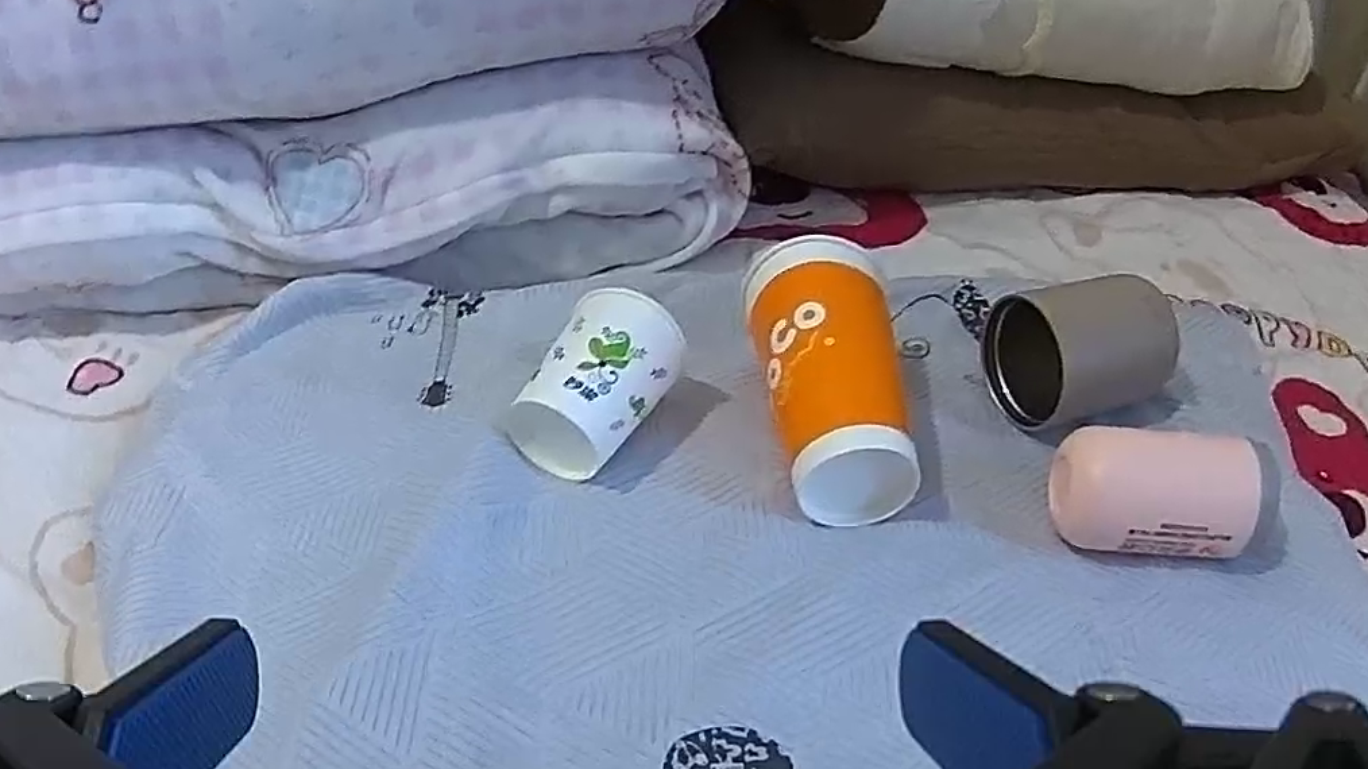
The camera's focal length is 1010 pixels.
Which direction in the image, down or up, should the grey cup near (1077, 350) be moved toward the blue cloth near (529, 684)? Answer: down
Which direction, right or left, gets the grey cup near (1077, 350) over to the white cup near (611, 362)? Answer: left
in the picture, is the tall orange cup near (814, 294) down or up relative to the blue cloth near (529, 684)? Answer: up
